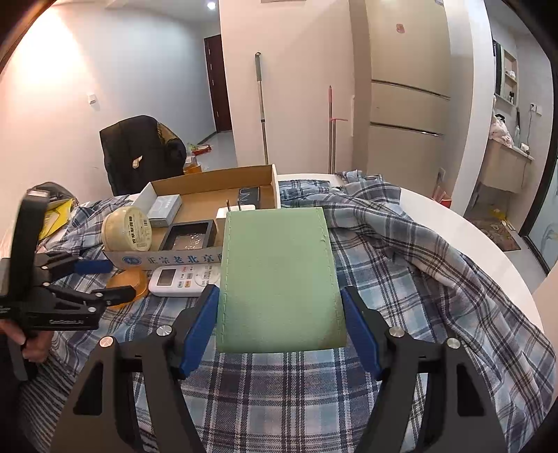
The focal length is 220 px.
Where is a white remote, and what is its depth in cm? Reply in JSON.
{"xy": [183, 280], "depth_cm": 20.8}
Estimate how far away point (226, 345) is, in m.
0.100
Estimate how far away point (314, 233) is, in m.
0.137
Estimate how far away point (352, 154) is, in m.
1.506
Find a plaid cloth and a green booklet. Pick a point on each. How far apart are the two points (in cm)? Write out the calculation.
Plaid cloth: pixel (297, 401), depth: about 12.6 cm
Green booklet: pixel (279, 299), depth: about 11.4 cm
Gap across the image: about 9.4 cm
Depth gap = 12.6 - 11.4 = 1.2 cm
Total distance = sqrt(gap across the image^2 + depth gap^2) = sqrt(9.4^2 + 1.2^2) = 9.5 cm
